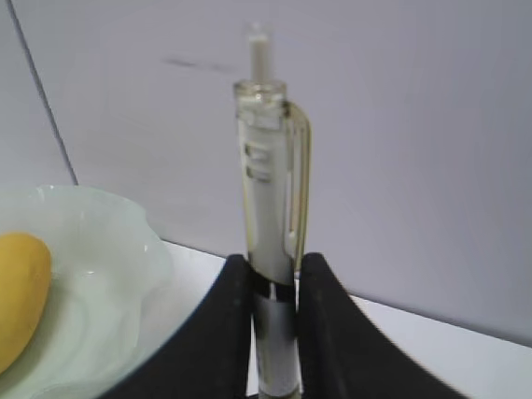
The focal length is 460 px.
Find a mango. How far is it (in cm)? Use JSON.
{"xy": [14, 259], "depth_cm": 31.5}
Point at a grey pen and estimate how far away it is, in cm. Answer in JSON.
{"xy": [273, 128], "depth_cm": 9.2}
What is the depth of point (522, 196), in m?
0.247
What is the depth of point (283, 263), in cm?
10.6
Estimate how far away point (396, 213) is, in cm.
28.5
